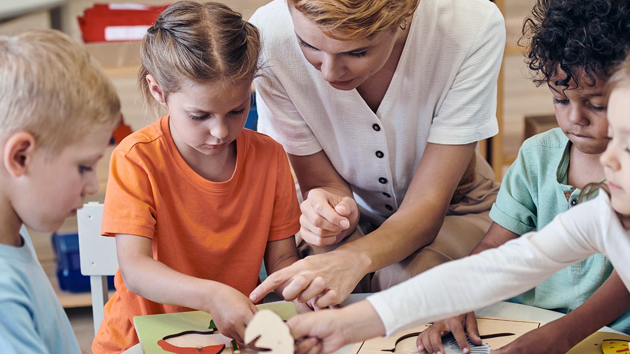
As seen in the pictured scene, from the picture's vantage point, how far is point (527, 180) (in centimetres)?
135

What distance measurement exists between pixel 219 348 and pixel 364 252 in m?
0.32

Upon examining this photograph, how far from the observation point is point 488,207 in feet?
5.51

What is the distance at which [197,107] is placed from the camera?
124 centimetres

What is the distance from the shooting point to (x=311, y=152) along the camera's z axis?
156cm

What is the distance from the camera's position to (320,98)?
152cm

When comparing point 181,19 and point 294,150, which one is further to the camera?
point 294,150

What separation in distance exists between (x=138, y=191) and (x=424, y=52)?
1.92 ft

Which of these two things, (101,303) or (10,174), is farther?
(101,303)

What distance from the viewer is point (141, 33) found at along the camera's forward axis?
2.45 metres

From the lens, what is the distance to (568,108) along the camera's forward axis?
1224mm

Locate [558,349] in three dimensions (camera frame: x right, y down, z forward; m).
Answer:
(0.32, 0.23, 1.05)

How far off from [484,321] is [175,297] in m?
0.45

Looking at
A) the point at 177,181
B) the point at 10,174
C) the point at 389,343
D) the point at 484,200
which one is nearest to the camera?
the point at 10,174

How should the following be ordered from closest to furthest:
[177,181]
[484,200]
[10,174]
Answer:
[10,174] < [177,181] < [484,200]

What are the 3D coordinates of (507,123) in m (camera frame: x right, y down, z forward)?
(0.84, -0.23, 3.53)

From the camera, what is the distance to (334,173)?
1.58m

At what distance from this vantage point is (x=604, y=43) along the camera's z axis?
3.87ft

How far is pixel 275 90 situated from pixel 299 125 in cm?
8

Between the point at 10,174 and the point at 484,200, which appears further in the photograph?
the point at 484,200

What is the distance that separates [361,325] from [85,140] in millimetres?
374

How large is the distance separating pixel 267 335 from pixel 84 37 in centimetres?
176

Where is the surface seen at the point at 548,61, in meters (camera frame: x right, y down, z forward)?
(0.36, -0.18, 1.24)
